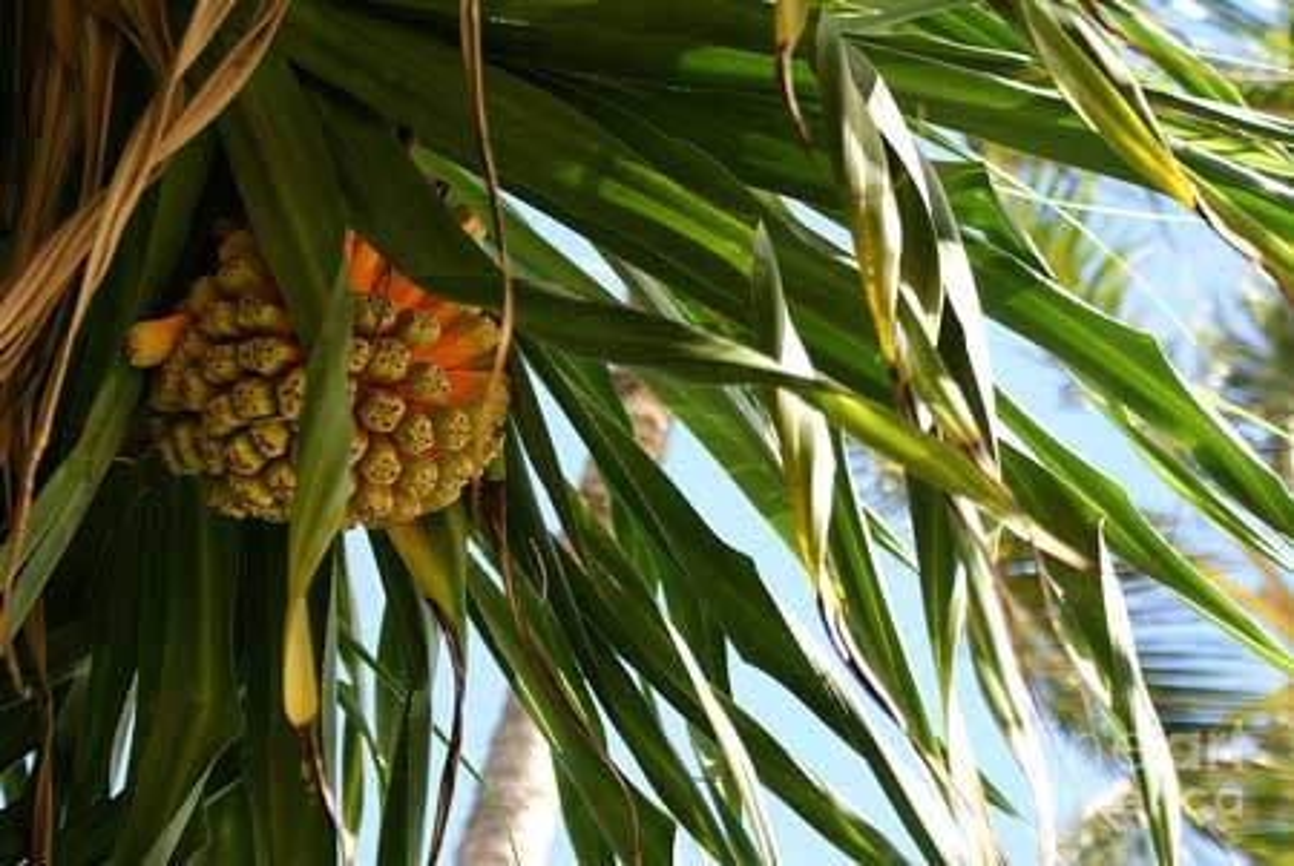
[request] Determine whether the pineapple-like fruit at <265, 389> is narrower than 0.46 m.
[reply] yes
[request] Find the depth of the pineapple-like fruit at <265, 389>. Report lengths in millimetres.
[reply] Roughly 2110 mm.
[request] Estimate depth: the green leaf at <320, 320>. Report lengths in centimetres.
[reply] The depth is 209.7 cm.
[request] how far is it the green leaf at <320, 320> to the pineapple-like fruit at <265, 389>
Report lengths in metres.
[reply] Roughly 0.048 m.
